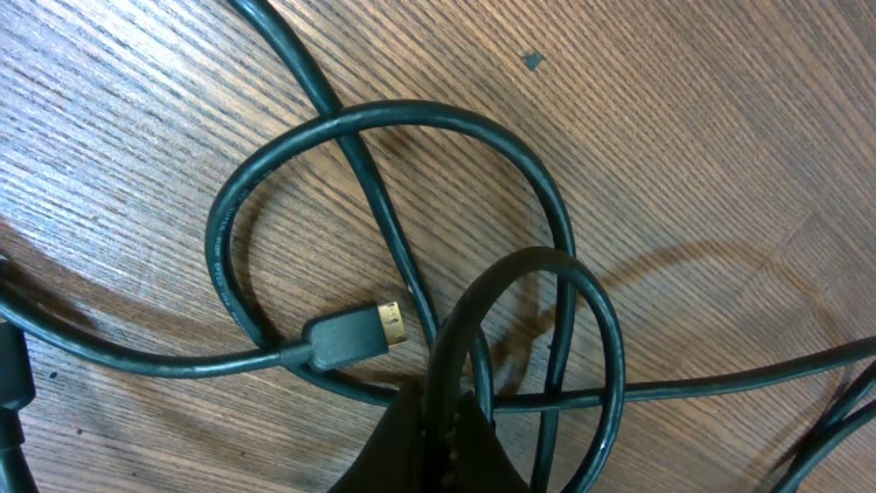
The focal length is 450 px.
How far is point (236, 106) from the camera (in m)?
0.11
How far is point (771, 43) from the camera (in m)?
0.14
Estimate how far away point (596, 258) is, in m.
0.15
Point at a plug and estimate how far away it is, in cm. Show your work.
Pixel: (351, 336)
Endpoints: (311, 347), (402, 323)
Span in the image = √((402 - 311)² + (347 - 323)²) = 94 px
Real span ≈ 2.6 cm
Distance from the camera = focal length · real span / span in the image = 450 · 2.6 / 94 = 12.4 cm
